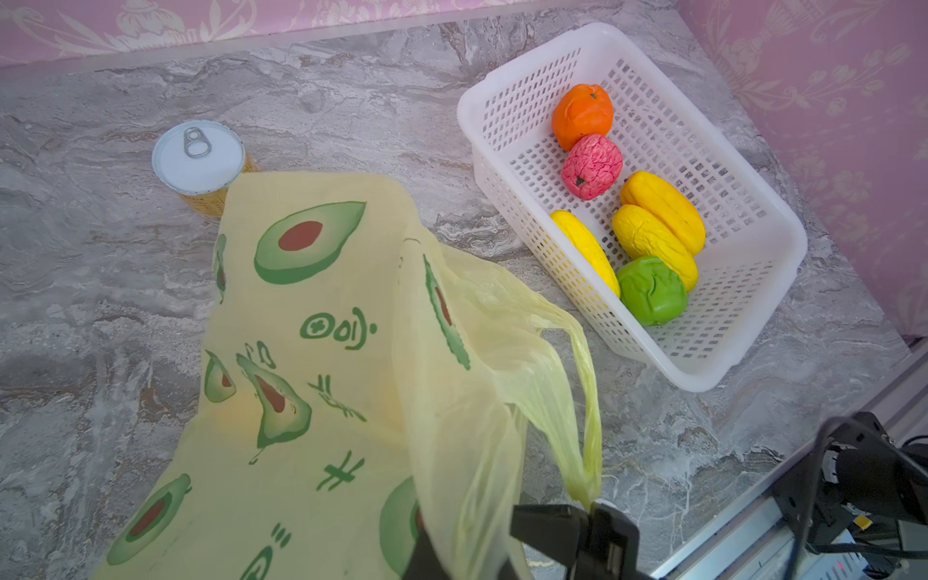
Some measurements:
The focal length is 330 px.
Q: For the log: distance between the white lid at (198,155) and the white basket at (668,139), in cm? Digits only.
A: 52.1
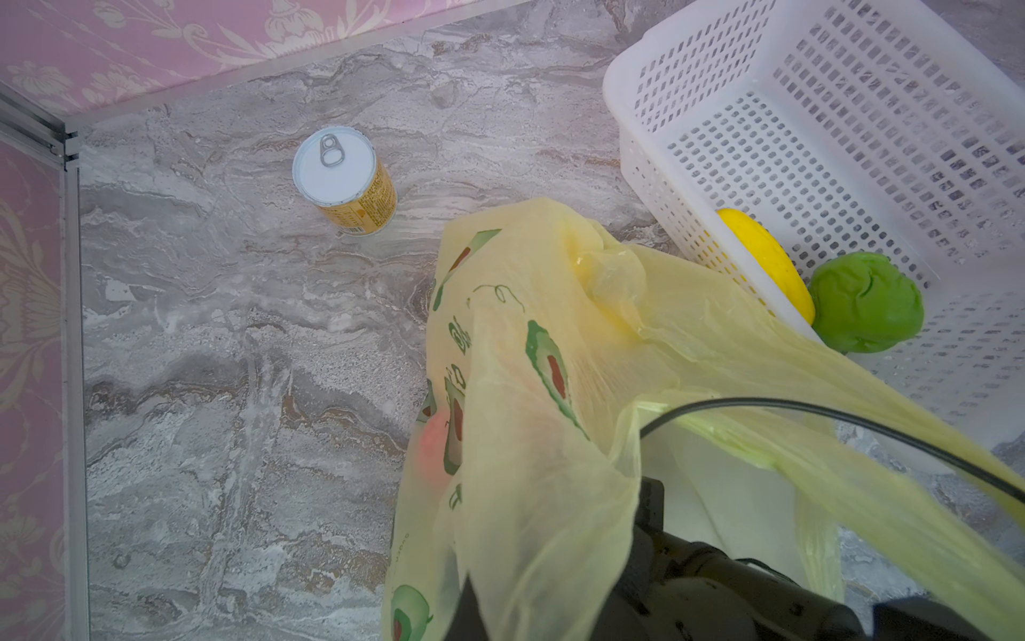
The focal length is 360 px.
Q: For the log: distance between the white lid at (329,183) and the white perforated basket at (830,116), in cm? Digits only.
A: 49.9
